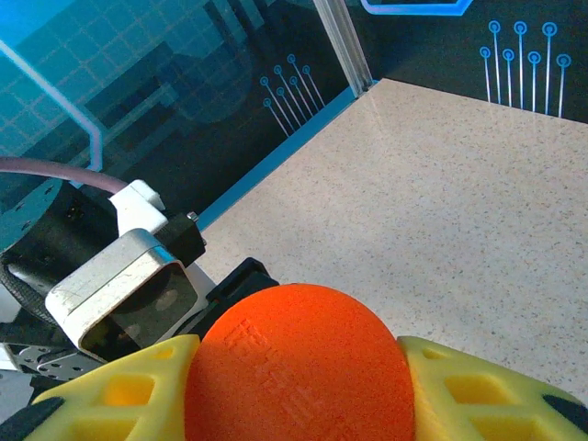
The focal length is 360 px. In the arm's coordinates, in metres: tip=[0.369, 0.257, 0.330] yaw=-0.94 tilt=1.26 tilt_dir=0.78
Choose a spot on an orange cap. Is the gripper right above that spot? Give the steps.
Orange cap: at (299, 363)
Spot straight below the gripper: (300, 357)
Offset right in the picture ≈ 0.007 m
Offset up in the picture ≈ -0.008 m
Picture right, in the arm's axes = (cos(yaw), sin(yaw)) = (cos(-0.94), sin(-0.94)) = (0.590, -0.808)
Picture up, in the arm's axes = (-sin(yaw), cos(yaw)) = (0.808, 0.590)
Move = offset right × picture right + offset up × picture up = 0.007 × (0.590, -0.808) + (-0.008) × (0.808, 0.590) = (-0.002, -0.010) m
Goal = tip + move = (0.369, 0.257) + (-0.002, -0.010) = (0.367, 0.247) m
Distance to move = √((-0.002)² + (-0.010)²) = 0.010 m
Lined up (within 0.02 m)? 0.010 < 0.02, so yes
